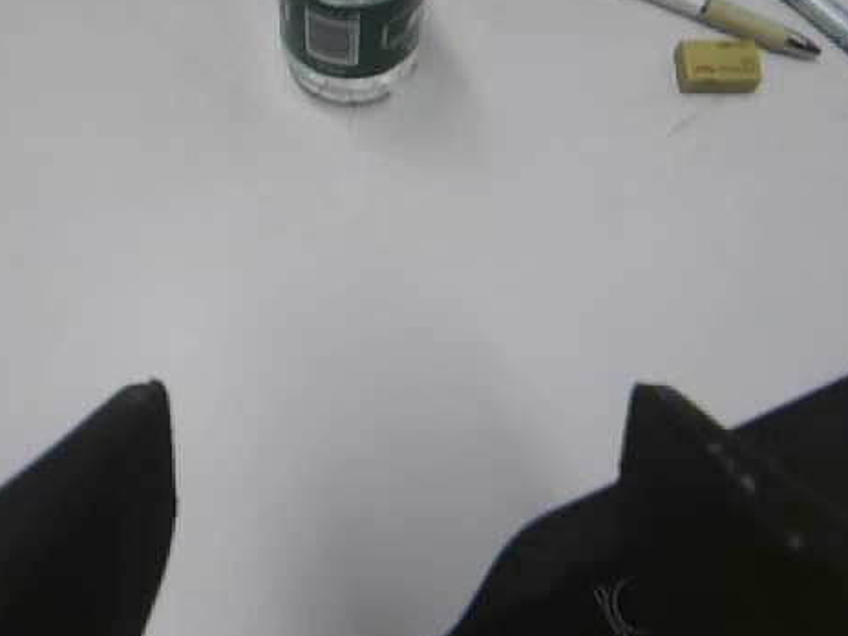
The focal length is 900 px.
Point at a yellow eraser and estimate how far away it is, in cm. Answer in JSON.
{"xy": [710, 66], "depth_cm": 38.9}
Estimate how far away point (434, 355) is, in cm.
34.8
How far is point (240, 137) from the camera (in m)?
0.381
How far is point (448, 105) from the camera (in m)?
0.390
